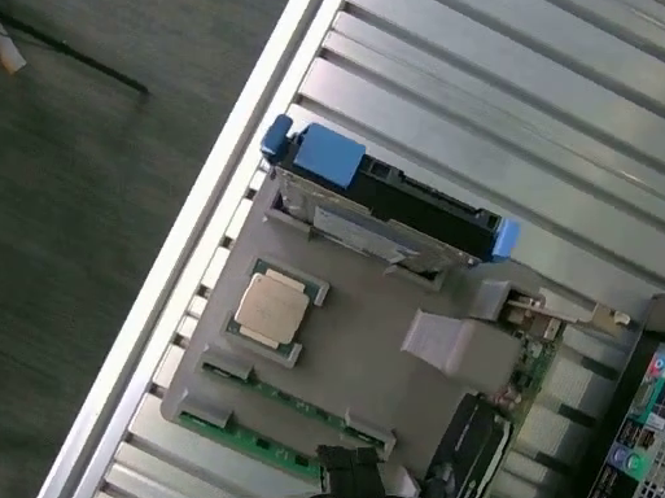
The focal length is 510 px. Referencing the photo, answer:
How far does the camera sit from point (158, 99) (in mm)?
1240

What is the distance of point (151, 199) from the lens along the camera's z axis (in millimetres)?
1213

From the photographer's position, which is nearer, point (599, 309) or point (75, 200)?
point (599, 309)

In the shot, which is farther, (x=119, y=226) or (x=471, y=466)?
(x=119, y=226)

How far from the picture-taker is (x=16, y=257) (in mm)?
1186

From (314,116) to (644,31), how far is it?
10.42 inches

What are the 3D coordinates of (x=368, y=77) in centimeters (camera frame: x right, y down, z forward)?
(2.7, -13.0, 39.4)

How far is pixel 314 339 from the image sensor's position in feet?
1.20

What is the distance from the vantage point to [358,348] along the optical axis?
1.203 ft

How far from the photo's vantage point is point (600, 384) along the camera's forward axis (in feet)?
1.24

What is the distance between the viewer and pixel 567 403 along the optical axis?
1.240ft

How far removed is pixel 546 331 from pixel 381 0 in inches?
10.68

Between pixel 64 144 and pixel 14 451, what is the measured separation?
0.73 meters

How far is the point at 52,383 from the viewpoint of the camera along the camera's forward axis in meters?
1.16

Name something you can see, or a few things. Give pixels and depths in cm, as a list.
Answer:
- ram [258,435]: 35.6 cm

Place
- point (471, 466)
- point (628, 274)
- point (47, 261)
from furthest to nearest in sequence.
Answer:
point (47, 261) > point (628, 274) > point (471, 466)

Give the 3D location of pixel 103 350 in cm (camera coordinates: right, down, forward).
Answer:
(-53.7, 23.8, 117.0)

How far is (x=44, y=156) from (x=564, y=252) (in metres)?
1.22
